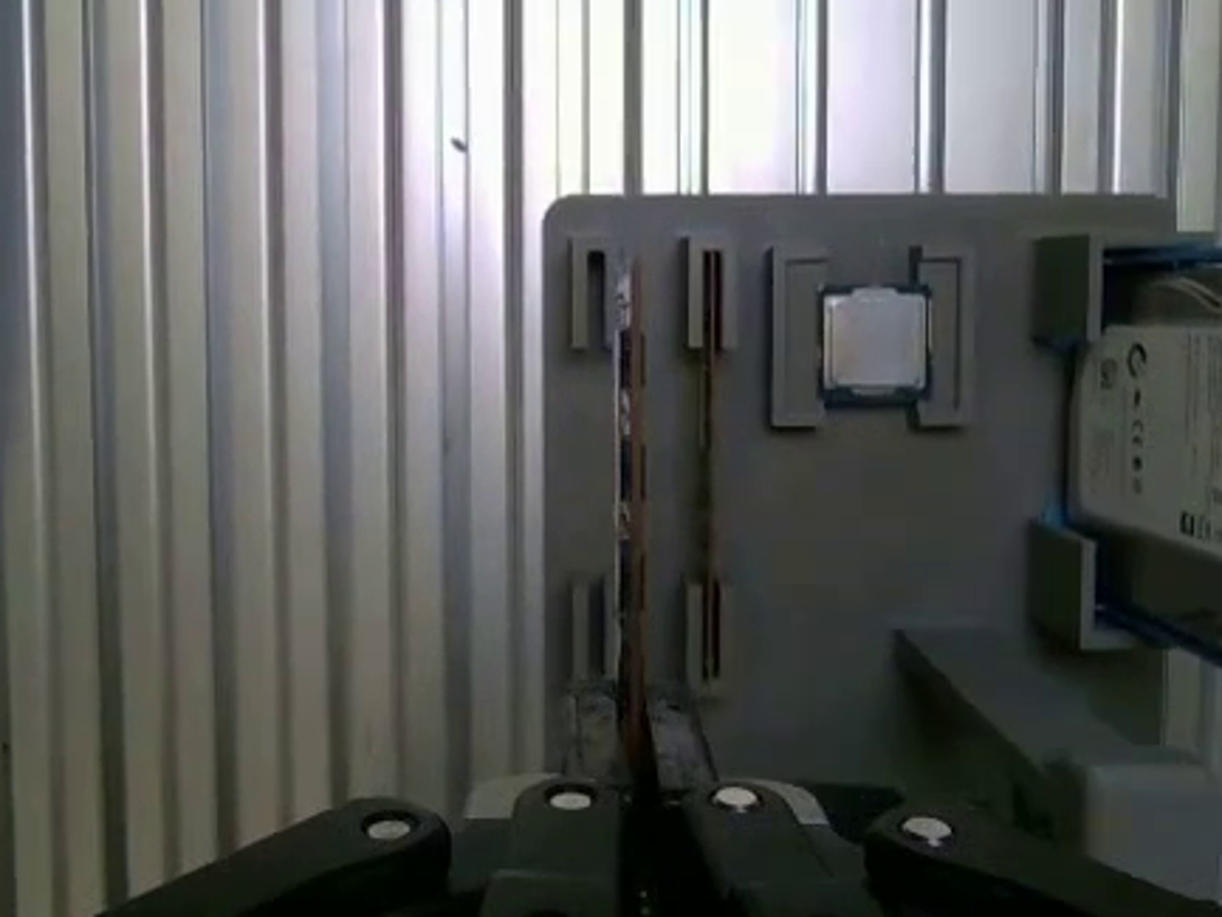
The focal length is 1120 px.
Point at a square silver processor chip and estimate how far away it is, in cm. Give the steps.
Location: (873, 328)
Edges: (874, 289), (874, 402)
Apparent size = 402 - 289 = 113 px
True size: about 3.6 cm
Depth = focal length * true size / apparent size = 1120 * 3.6 / 113 = 35.7 cm
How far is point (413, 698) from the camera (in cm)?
38.0
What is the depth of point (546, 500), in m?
0.372
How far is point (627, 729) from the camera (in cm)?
15.3
